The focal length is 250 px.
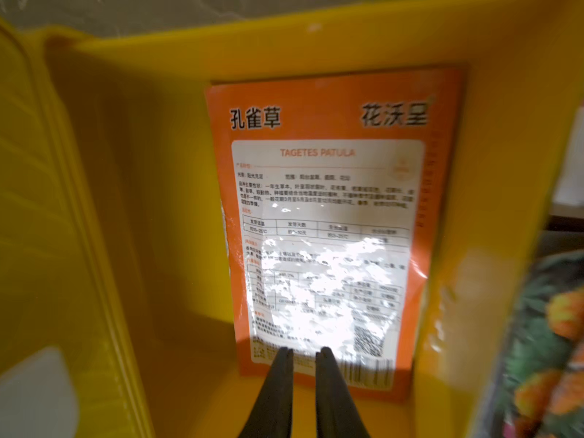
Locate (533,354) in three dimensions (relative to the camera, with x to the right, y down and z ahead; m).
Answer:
(0.106, 0.055, 0.105)

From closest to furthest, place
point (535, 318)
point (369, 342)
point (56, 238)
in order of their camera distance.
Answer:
point (56, 238), point (535, 318), point (369, 342)

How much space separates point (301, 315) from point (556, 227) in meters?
0.128

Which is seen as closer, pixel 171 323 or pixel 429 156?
pixel 429 156

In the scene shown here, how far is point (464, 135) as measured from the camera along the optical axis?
0.326 feet

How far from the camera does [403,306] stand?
0.426 feet

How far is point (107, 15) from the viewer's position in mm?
140

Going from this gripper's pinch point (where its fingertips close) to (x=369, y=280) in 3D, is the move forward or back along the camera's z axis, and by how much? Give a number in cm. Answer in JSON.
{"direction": "forward", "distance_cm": 3.6}

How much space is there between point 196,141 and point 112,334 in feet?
0.305

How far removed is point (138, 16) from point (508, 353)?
0.240 m

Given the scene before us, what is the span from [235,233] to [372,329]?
9.3 cm

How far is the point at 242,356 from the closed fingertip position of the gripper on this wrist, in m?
0.094

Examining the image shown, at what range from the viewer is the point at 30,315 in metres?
0.071

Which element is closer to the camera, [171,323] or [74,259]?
[74,259]

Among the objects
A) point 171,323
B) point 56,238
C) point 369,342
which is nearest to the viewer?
point 56,238

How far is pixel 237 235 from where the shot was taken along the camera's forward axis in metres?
0.143

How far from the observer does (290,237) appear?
13.4 centimetres

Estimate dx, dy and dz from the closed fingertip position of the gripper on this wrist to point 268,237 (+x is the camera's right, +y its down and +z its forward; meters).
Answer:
(-0.016, -0.041, 0.043)

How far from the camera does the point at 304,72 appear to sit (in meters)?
0.105

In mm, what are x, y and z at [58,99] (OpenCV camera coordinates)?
(-67, -32, 73)

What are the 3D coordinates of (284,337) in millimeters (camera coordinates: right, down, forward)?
(-4, 71, 158)

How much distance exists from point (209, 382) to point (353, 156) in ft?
0.559

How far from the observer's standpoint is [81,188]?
0.080m

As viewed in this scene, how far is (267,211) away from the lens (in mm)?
133

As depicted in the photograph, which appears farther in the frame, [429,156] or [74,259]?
[429,156]

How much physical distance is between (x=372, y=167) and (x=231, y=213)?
0.078m

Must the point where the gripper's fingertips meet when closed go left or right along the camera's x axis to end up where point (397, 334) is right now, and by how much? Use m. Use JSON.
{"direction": "right", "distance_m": 0.056}
